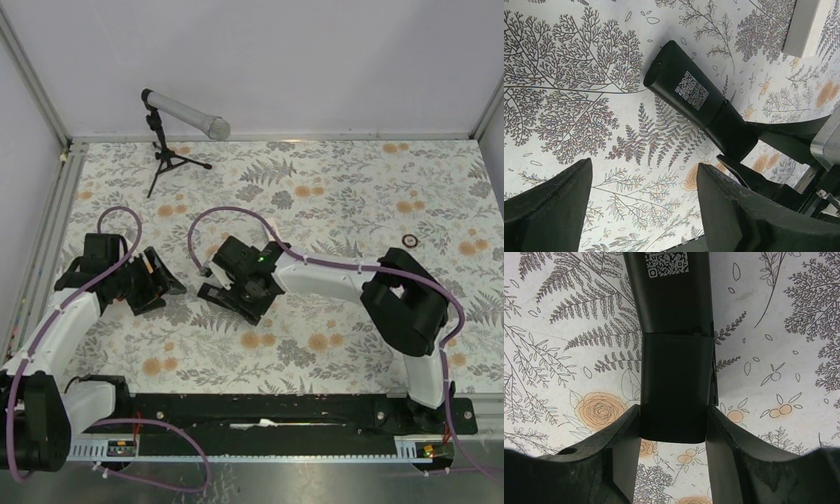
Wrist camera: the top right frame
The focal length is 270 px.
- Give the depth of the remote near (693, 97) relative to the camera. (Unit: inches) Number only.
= 9.1
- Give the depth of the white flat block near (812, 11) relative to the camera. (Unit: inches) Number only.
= 11.5
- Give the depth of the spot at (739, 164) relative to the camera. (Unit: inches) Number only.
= 10.5
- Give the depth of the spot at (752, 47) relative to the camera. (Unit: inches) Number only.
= 11.3
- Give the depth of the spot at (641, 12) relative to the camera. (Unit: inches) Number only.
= 7.4
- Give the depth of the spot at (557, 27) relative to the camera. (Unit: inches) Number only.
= 6.1
